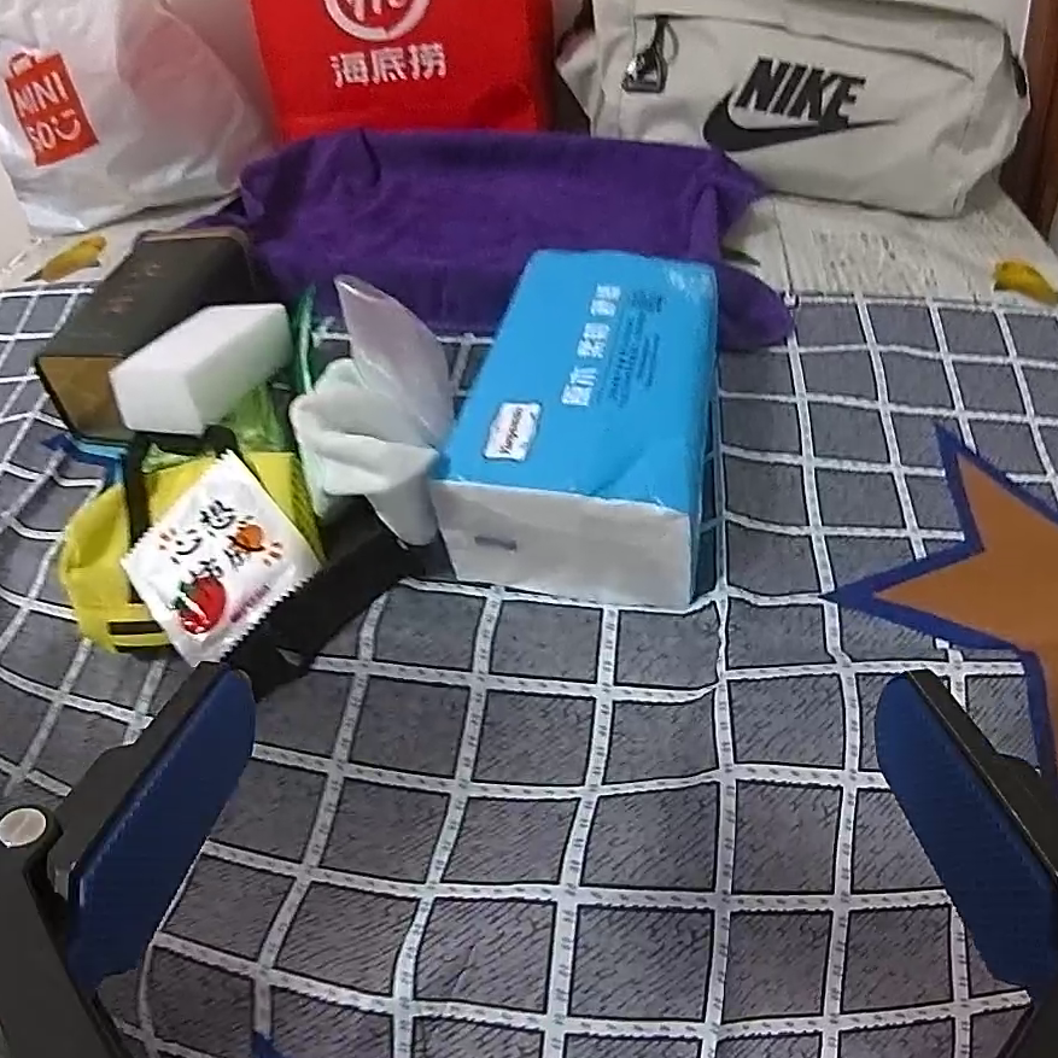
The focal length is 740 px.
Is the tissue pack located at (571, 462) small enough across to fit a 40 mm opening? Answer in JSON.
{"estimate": false}
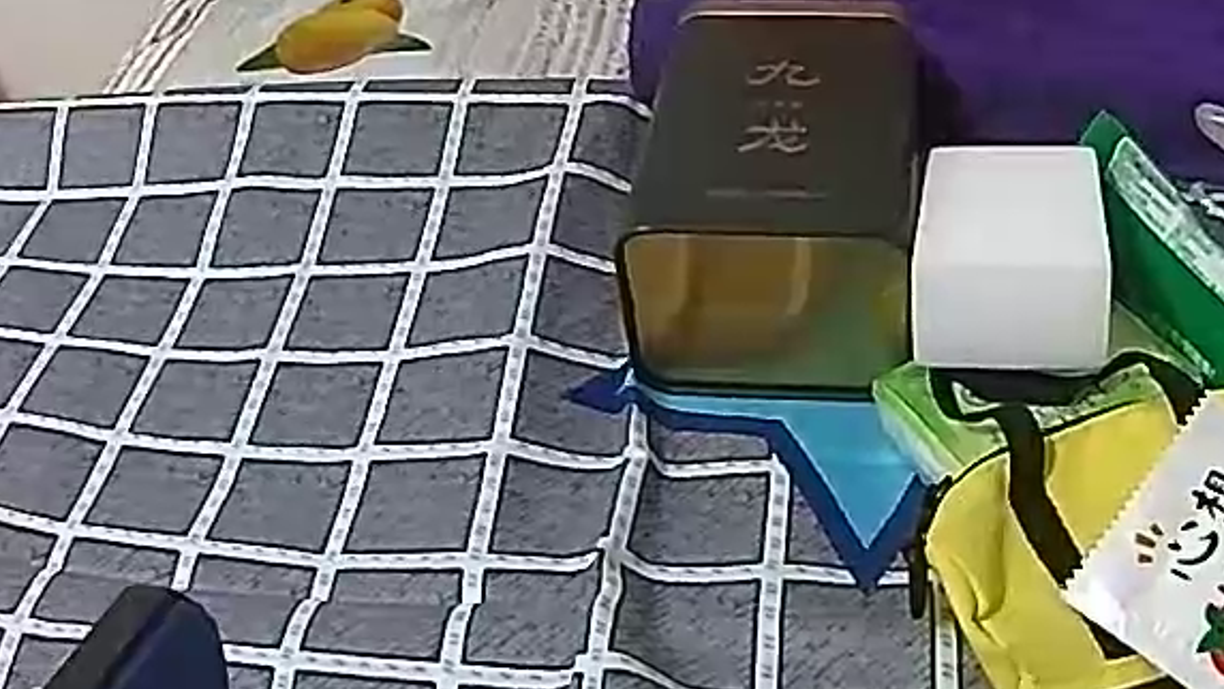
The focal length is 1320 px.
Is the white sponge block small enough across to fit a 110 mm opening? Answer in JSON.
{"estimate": true}
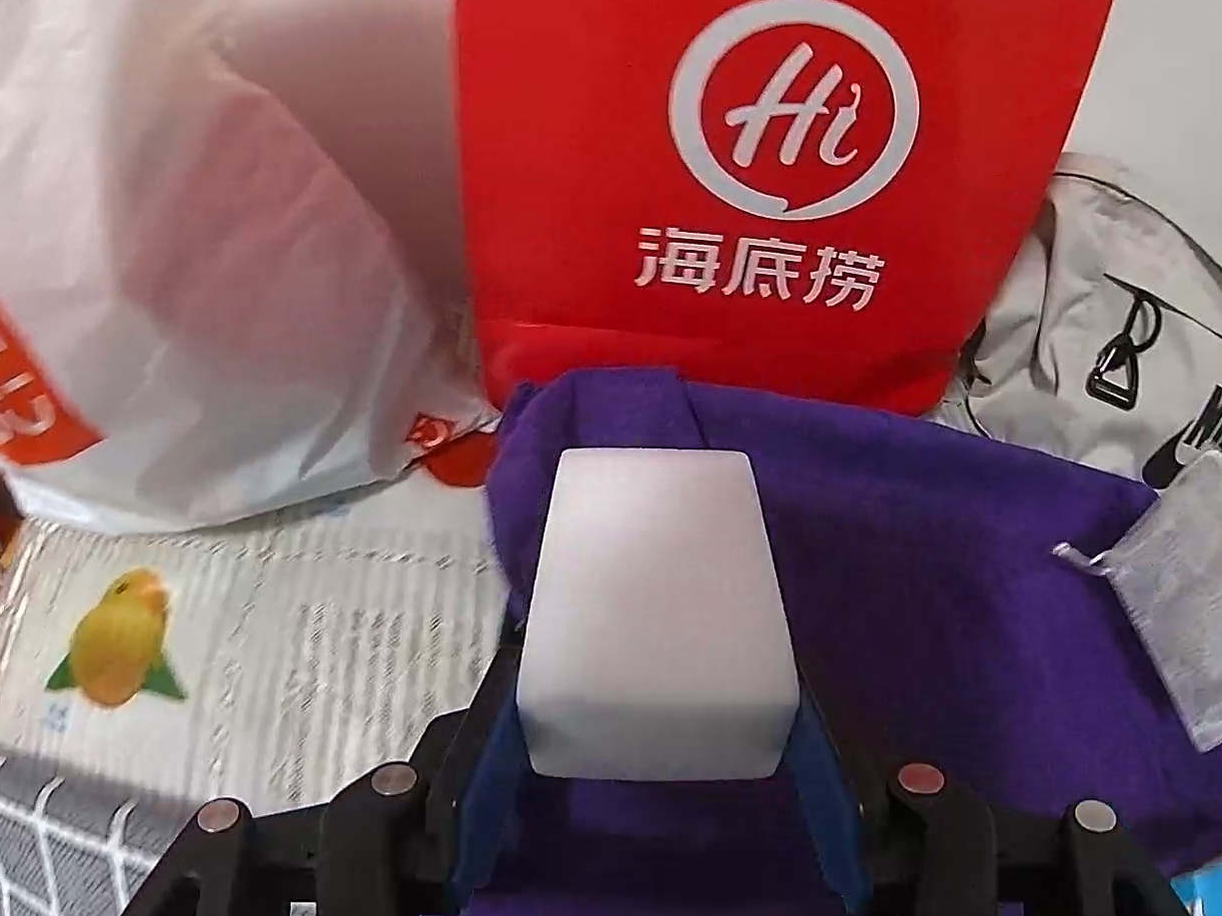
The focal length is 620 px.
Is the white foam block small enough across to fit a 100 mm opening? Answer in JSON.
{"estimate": true}
